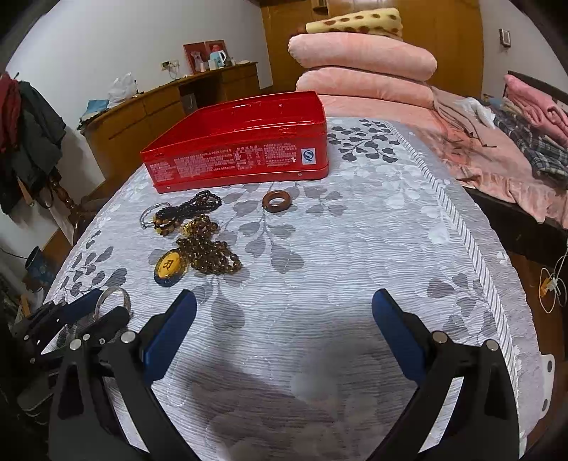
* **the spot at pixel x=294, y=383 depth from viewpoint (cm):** 10
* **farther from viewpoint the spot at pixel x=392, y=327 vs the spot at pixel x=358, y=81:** spot at pixel x=358, y=81
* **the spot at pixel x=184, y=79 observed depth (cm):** 140
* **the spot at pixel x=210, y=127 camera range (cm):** 42
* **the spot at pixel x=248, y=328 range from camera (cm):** 14
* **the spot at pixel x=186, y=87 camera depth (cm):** 161
